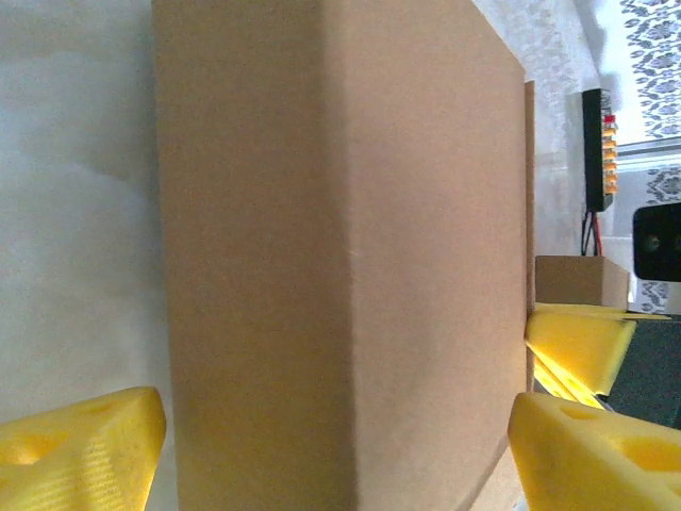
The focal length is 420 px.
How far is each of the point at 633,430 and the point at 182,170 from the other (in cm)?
9.6

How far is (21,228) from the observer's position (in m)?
0.089

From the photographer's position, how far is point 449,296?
0.108m

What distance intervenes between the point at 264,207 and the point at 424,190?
0.039 metres

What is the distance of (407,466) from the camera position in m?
0.090

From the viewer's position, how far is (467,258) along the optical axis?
11.9cm

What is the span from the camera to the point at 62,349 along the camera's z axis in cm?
9.5

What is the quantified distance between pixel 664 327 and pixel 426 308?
133mm

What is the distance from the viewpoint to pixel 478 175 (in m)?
0.124

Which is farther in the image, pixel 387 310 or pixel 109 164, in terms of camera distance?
pixel 109 164

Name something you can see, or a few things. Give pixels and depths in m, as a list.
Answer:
- paper box (341, 234): 0.070 m

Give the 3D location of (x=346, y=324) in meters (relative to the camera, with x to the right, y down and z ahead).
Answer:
(0.002, 0.011, 0.071)

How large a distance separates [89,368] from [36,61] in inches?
2.78

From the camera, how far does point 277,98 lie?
7.1cm

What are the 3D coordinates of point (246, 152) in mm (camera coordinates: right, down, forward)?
(-16, -19, 75)

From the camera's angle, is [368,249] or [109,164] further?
[109,164]

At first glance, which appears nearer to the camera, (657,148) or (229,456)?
(229,456)

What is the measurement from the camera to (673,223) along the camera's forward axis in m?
0.215
